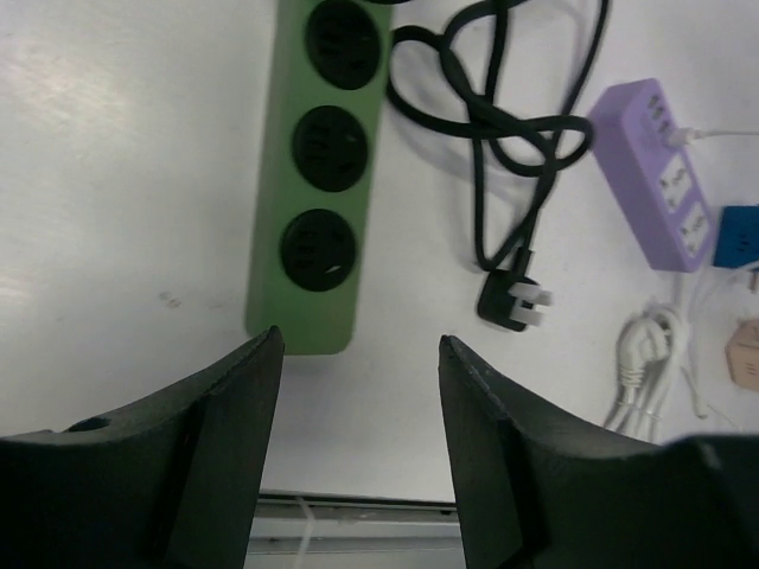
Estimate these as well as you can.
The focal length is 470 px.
What's the sideways correction so the jaws line up with the purple power strip at (x=649, y=174)? A rough figure will do.
Best guess: 8 in to the right.
How far left/right must the TCP travel to sit in line with the plug at (x=510, y=296)? A rough figure will do.
Estimate: 3 in to the right.
What's the z-distance of the plug at (x=510, y=296) from the camera? A rough figure will do.
I'd say 11 in.
Along the gripper's pointing direction, would the purple power strip at (x=649, y=174) lie beyond a 3 in advance? Reply YES or NO.
YES
